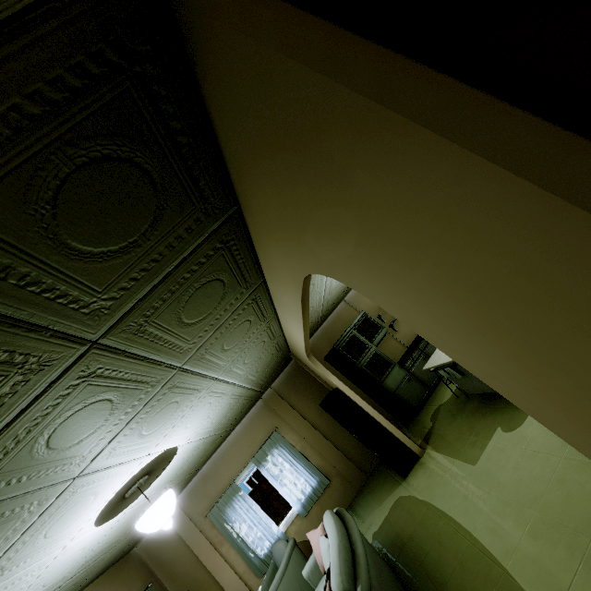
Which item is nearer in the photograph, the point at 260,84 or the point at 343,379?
the point at 260,84

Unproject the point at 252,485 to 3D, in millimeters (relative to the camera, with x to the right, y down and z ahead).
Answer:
(-2645, 11690, 18203)

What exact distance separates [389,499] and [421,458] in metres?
0.82

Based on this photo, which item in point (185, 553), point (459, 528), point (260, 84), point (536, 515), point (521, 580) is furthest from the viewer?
point (185, 553)

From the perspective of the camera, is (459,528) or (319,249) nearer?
(319,249)

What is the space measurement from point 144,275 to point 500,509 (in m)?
3.46

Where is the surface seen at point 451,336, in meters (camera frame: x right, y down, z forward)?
(0.61, 0.16, 1.16)

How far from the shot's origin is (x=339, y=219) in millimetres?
1067

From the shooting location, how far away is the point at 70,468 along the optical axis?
197 centimetres

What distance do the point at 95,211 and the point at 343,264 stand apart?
0.97m

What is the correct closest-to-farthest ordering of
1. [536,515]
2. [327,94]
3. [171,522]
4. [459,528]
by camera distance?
[327,94], [536,515], [459,528], [171,522]

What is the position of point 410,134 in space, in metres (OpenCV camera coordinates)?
(0.24, -0.34, 0.63)

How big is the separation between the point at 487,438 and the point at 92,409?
4.05 metres

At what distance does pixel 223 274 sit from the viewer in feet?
6.45

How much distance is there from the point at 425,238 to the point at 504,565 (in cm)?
288

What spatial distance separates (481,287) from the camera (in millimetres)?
835

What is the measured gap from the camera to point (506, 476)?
2.84m

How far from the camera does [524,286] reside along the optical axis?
2.40ft

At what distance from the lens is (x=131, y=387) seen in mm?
1937

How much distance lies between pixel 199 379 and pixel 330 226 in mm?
2280

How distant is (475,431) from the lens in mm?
3855

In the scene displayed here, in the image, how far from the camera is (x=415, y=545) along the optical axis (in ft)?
10.9

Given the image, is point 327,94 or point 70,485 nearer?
point 327,94
